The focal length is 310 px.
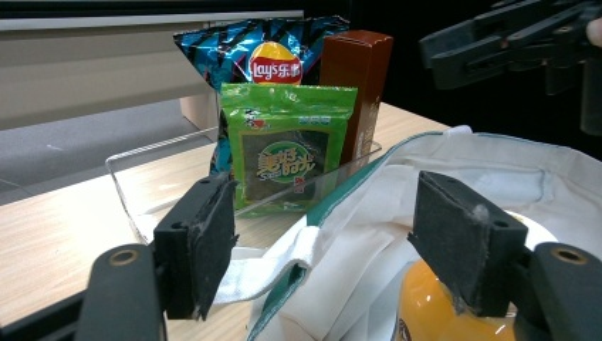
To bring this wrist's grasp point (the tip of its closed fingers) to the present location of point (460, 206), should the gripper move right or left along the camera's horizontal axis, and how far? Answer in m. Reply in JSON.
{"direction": "right", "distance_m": 0.030}

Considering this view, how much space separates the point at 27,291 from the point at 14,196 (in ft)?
4.802

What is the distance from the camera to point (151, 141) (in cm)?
180.3

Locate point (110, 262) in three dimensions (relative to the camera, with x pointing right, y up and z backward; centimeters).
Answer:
(-3.9, -1.9, -6.2)

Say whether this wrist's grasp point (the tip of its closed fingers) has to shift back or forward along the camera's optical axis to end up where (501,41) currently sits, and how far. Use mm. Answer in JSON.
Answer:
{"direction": "forward", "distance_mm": 74}

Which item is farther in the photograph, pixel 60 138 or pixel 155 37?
pixel 60 138

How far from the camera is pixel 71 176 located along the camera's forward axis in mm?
1477

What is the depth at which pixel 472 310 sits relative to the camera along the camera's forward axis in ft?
0.241

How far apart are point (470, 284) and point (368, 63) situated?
0.226 metres

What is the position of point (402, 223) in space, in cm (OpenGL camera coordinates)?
(10.5, -5.5, -31.4)

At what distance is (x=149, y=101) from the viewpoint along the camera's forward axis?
4.832 ft

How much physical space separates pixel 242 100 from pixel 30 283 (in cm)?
24.8

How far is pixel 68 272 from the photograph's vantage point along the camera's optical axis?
0.923 feet

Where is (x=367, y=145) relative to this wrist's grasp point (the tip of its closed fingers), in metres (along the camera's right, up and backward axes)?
(0.062, 0.032, -0.222)

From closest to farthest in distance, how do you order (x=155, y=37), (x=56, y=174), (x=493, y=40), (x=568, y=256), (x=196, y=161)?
(x=568, y=256)
(x=493, y=40)
(x=196, y=161)
(x=155, y=37)
(x=56, y=174)

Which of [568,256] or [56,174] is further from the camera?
[56,174]

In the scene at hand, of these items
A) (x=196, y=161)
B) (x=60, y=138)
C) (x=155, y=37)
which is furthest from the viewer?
(x=60, y=138)

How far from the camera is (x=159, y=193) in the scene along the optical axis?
384 millimetres

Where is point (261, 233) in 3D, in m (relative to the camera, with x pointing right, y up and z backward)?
(-0.041, -0.069, -0.333)

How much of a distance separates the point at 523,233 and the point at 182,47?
0.999ft

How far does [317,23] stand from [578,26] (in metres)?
0.211

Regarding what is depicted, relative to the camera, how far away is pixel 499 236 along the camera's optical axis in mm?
66

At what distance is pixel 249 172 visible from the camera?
11.98 inches

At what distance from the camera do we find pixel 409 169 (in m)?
0.265

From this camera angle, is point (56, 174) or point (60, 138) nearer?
point (56, 174)

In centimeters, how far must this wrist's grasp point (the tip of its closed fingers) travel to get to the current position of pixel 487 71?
15.3

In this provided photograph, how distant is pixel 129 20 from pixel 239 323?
1419 millimetres
